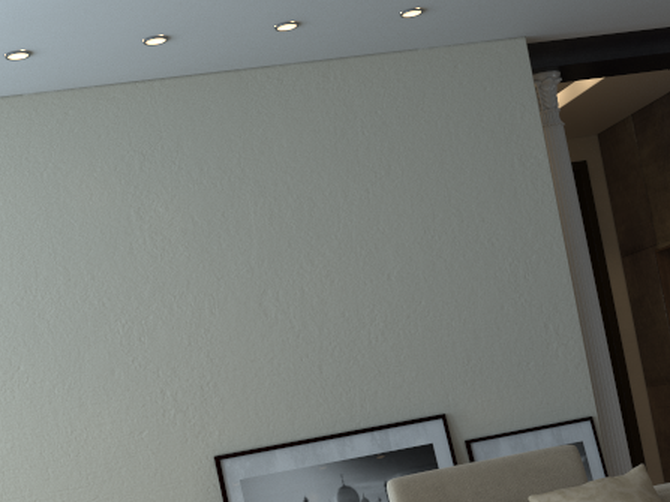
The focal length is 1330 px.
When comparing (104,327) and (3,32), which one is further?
(104,327)

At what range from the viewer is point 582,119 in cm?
961

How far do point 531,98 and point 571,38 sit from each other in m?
0.64

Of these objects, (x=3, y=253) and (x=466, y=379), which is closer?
(x=3, y=253)

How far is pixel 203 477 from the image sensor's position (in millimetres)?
6298

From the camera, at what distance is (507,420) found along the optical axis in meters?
6.70

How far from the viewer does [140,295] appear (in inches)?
251

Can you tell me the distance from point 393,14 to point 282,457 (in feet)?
7.07

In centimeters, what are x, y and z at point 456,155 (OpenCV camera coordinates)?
(62, -49, 687)

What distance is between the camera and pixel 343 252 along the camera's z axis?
6.65 m

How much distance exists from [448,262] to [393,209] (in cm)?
39

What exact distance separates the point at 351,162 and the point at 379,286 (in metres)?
0.64

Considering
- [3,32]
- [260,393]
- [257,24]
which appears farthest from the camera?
[260,393]

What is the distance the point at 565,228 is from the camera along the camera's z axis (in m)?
7.42

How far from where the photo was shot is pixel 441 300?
673 centimetres

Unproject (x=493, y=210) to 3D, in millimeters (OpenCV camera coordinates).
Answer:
(816, -204, 6875)

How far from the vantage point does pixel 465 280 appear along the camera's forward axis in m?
6.77

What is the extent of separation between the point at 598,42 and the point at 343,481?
289 centimetres

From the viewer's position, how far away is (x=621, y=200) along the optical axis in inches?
397

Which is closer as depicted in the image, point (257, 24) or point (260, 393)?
point (257, 24)

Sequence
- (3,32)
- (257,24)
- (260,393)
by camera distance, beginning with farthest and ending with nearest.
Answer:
1. (260,393)
2. (257,24)
3. (3,32)

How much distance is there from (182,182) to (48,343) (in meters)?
1.02

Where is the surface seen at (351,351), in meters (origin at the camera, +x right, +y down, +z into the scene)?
(0.08, 0.50, 6.57)
